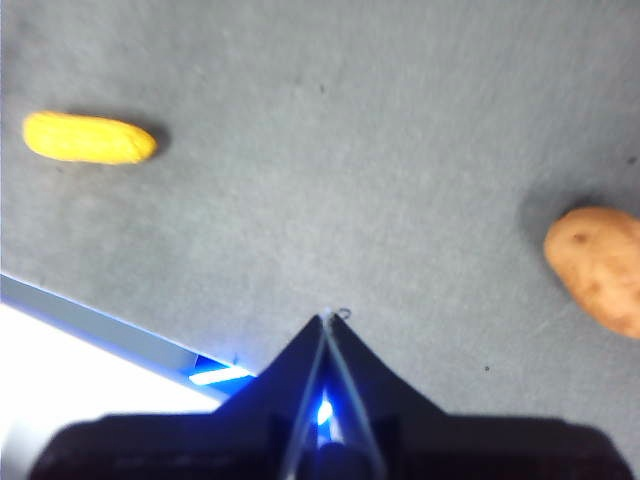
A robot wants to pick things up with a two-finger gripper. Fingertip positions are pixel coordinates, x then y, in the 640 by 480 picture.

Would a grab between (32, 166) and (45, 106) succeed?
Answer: No

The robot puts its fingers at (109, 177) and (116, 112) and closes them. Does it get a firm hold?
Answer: Yes

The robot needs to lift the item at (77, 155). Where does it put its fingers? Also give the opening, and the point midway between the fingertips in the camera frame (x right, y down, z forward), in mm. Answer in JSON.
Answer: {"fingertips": [[93, 175], [105, 113]], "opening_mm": 61, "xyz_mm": [-218, -90, 432]}

